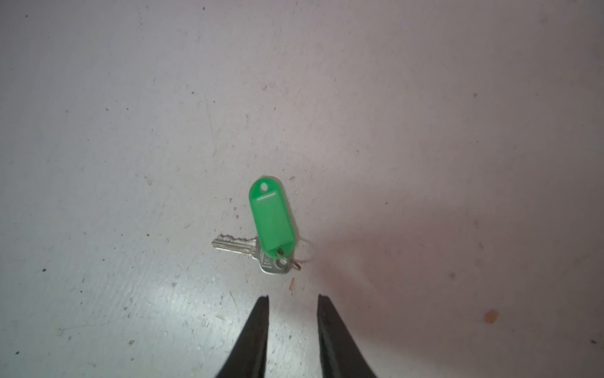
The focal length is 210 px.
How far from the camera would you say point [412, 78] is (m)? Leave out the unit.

0.140

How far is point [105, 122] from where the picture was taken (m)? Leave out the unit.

0.164

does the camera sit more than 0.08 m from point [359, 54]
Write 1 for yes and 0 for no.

1

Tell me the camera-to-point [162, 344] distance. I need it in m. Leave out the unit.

0.138

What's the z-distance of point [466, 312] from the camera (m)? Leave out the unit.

0.120

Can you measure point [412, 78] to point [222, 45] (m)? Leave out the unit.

0.138

